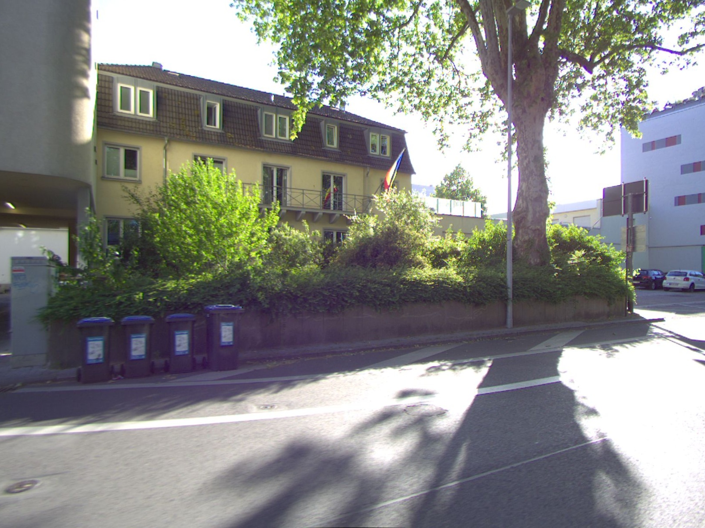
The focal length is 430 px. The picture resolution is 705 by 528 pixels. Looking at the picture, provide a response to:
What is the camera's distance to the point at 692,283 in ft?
95.8

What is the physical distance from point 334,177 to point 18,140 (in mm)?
17816

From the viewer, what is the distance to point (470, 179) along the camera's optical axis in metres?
46.7

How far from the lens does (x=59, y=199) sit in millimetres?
14150

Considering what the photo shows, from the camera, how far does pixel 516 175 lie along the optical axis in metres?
15.5

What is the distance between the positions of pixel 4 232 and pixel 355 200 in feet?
79.1

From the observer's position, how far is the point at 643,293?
81.5ft

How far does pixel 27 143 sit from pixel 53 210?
21.5 ft

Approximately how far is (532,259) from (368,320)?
7819mm

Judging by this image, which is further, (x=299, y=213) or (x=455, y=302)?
(x=299, y=213)

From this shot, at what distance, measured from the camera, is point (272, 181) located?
24.1m

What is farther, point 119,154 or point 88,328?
point 119,154

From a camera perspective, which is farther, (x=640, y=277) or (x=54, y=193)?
(x=640, y=277)

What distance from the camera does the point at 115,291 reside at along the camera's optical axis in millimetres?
7957

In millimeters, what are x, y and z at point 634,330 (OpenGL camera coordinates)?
(7626, -1731, -11599)

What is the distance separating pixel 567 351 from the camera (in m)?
8.51

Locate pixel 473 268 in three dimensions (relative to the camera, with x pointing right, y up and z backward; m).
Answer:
(3.65, -0.12, -13.05)

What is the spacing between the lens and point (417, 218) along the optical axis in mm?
16174

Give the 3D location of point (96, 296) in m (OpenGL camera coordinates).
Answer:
(-4.50, -0.55, -7.71)

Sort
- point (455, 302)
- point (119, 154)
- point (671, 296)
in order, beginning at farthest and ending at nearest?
point (671, 296)
point (119, 154)
point (455, 302)

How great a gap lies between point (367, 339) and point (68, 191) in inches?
380

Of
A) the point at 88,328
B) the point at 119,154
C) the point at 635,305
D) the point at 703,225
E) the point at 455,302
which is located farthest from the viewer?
the point at 703,225

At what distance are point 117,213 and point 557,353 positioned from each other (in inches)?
765
